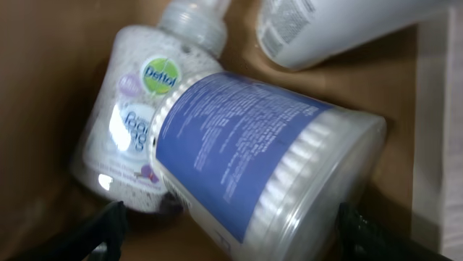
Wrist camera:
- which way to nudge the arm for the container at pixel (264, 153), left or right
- Right.
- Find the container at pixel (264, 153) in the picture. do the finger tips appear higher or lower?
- Lower.
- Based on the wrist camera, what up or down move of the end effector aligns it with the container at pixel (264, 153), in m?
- 0.027 meters up.
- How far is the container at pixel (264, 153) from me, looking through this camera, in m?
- 0.085 meters.
